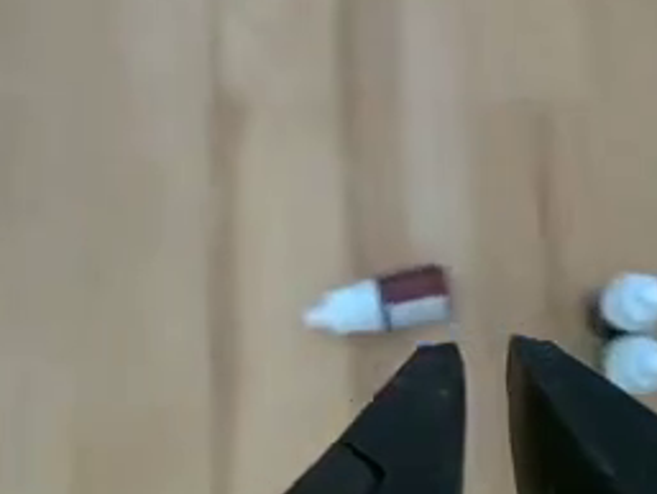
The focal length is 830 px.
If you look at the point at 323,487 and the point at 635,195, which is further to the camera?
the point at 635,195

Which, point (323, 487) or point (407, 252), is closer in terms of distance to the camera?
point (323, 487)

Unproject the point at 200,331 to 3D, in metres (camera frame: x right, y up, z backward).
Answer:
(-0.043, -0.029, -0.292)

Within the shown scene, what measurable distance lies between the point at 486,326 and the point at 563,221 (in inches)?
1.83

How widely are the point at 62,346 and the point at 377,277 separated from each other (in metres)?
0.11

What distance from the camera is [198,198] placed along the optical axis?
0.989 feet

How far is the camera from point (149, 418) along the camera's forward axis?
288 mm

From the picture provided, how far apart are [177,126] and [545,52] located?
0.14m

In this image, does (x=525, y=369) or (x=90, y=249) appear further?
(x=90, y=249)

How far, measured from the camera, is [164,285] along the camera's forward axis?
0.30 m

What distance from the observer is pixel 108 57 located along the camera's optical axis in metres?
0.32

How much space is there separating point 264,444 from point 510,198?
0.12 m

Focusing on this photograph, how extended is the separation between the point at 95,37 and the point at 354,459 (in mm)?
277

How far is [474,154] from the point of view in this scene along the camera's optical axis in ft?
0.97

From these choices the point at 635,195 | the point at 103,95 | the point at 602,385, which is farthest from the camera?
the point at 103,95

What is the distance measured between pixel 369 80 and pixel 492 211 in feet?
0.22

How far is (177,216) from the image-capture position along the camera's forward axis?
301mm

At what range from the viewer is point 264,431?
284 millimetres

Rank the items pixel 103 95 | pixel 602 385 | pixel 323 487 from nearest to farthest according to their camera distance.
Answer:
1. pixel 323 487
2. pixel 602 385
3. pixel 103 95

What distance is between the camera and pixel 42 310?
298mm

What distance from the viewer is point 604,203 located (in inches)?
11.36

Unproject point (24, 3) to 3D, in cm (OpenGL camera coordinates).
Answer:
(-11.5, 9.3, -32.2)

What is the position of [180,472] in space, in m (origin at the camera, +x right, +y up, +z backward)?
(-0.048, -0.075, -0.283)
